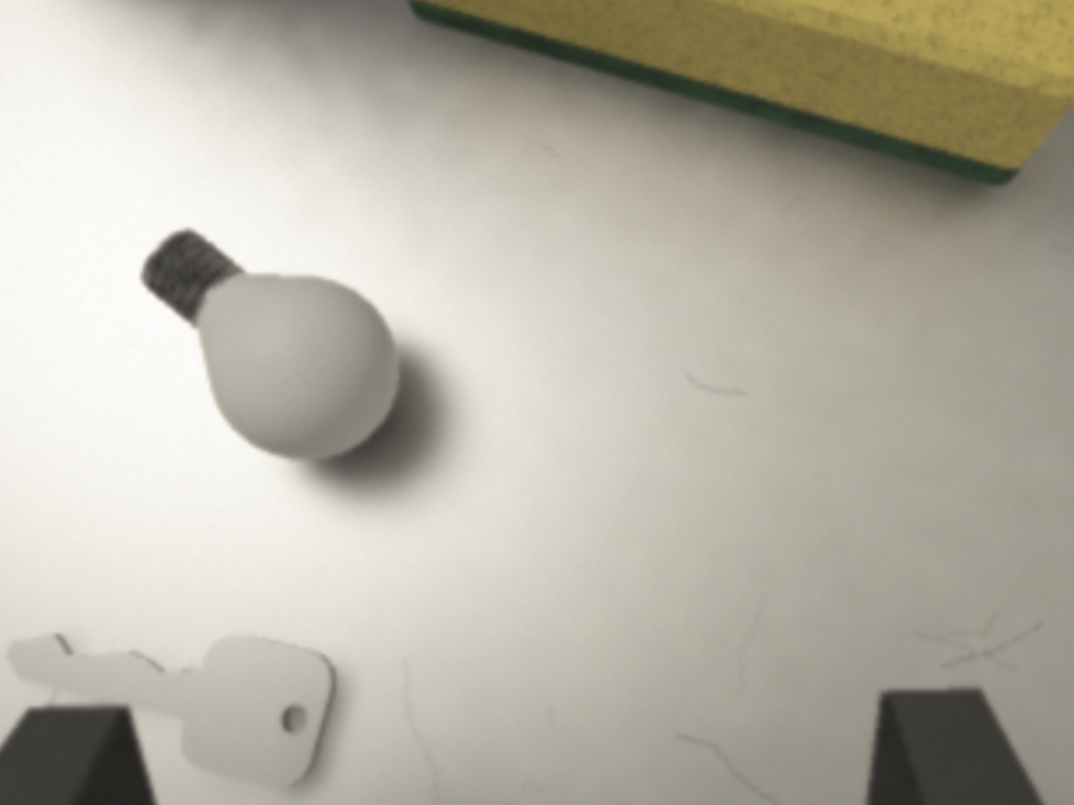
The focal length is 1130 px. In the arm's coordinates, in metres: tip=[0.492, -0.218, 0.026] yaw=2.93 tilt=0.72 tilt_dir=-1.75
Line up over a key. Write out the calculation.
Key: at (208, 698)
Where the gripper would land, going straight down: (551, 736)
Gap right in the picture ~ -0.050 m
Gap up in the picture ~ 0.007 m
Picture right, in the arm's axes = (cos(yaw), sin(yaw)) = (cos(2.93), sin(2.93)) = (-0.978, 0.210)
Picture up, in the arm's axes = (-sin(yaw), cos(yaw)) = (-0.210, -0.978)
Move = gap right * picture right + gap up * picture up = -0.050 * (-0.978, 0.210) + 0.007 * (-0.210, -0.978) = (0.047, -0.017) m
New position = tip + move = (0.492, -0.218) + (0.047, -0.017) = (0.539, -0.235) m
Length of the move = sqrt(0.047**2 + (-0.017)**2) = 0.050 m
Lined up before moving (within 0.02 m)? 0.050 >= 0.02, so no
